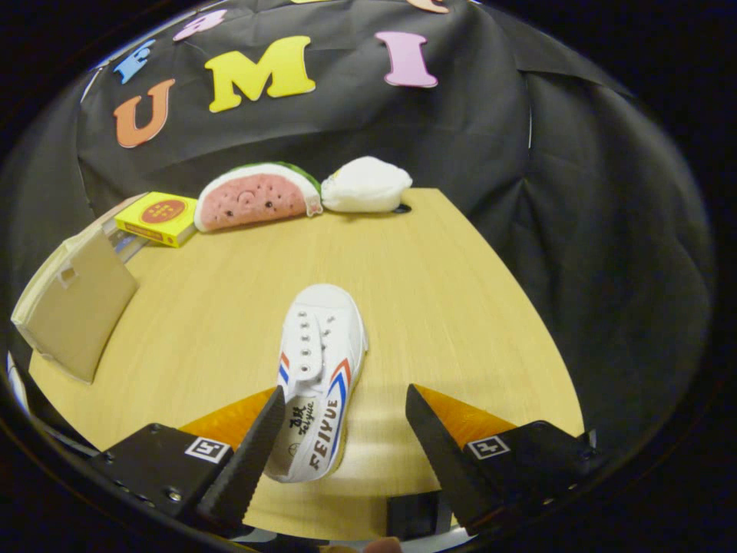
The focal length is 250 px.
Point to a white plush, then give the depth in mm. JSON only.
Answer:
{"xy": [366, 183], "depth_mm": 450}

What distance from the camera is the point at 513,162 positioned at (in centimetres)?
68.0

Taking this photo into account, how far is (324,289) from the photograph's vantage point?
0.266m

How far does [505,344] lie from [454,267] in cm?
16.1

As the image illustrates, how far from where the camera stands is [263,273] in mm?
362

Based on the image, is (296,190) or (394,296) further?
(296,190)

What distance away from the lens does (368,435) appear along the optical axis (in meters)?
0.157

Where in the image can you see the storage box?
(76, 306)

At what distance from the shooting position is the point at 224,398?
0.185 metres

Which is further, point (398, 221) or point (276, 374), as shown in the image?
point (398, 221)

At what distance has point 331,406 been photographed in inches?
6.07

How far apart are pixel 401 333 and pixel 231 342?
196mm

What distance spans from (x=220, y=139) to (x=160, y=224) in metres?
0.405

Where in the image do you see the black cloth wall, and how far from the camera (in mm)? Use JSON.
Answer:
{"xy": [466, 130], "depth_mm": 628}

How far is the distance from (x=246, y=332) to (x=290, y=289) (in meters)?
0.095

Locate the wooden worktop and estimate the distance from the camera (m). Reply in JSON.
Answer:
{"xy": [466, 306], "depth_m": 0.288}

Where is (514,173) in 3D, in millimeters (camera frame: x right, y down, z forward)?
(540, -430, 707)

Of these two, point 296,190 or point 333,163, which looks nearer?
point 296,190

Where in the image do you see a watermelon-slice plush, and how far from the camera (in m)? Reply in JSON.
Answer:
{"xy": [256, 197], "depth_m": 0.454}

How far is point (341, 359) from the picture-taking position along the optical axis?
0.621 ft

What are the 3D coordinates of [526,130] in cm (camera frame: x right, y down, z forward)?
(57.6, -59.2, 58.0)

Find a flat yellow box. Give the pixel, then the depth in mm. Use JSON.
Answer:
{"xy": [159, 217], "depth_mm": 449}

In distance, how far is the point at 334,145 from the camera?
0.663 meters
